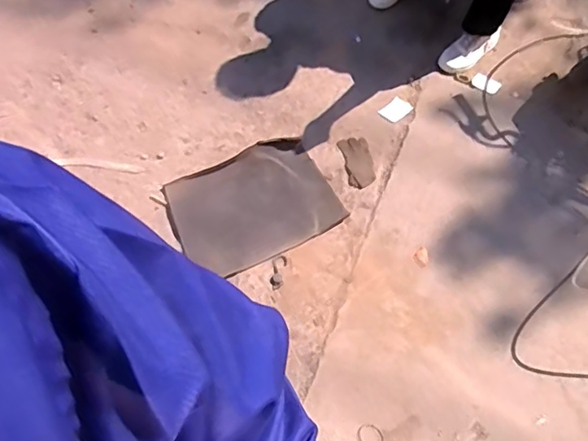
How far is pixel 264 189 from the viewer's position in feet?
5.342

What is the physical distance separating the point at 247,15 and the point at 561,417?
5.245ft

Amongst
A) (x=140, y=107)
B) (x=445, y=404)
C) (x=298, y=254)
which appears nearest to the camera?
(x=445, y=404)

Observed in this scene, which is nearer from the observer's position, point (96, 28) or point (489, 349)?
point (489, 349)

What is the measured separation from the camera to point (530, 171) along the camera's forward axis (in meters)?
1.659

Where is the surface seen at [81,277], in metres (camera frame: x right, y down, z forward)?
(-0.067, 0.019, 0.173)

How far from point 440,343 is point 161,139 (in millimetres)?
1050

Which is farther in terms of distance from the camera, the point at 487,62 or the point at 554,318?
the point at 487,62

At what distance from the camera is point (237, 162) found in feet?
5.466

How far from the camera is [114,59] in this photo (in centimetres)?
182.0

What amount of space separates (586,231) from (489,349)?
1.619 feet

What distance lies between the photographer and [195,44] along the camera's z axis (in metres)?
1.866

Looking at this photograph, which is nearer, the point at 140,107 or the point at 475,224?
the point at 475,224

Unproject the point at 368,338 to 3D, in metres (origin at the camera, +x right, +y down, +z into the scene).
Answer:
(0.210, 0.330, 1.468)

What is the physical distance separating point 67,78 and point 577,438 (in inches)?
72.63

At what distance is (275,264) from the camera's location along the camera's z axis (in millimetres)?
1530

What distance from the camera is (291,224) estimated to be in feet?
5.178

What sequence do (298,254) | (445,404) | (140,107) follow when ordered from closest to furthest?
1. (445,404)
2. (298,254)
3. (140,107)

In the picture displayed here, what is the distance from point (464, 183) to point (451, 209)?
0.108 m

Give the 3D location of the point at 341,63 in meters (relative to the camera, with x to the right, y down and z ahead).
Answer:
(0.163, -0.531, 1.850)

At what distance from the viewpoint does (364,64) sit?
183.2cm

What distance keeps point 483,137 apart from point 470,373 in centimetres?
77.3

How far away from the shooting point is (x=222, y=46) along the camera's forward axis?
186.8cm
